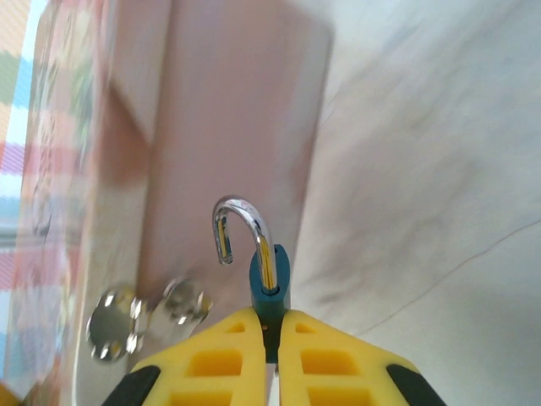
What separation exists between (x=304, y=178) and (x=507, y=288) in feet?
0.27

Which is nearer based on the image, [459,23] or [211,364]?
[211,364]

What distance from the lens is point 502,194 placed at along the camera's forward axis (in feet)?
0.30

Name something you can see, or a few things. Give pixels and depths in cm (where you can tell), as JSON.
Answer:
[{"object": "shiny metal hasp", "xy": [182, 300]}, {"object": "padlock", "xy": [269, 286], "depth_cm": 8.7}]

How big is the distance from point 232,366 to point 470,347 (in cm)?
7.1

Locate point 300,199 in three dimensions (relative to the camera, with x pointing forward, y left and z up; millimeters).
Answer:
(145, -15, 2)

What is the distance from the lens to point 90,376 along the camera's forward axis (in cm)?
9.8

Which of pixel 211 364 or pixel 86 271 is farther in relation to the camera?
pixel 86 271

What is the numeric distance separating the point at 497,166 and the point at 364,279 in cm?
5.6

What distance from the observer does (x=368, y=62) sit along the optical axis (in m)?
0.13

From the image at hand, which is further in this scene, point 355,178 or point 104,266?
point 355,178

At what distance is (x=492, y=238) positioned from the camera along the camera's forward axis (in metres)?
0.09

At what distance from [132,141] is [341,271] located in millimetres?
88

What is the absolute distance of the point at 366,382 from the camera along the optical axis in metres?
0.06

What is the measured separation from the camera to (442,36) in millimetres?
106

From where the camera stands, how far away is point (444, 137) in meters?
0.10

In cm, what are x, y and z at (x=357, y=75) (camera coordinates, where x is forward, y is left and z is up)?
(13.0, -3.6, 5.0)

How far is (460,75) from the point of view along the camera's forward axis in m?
0.10
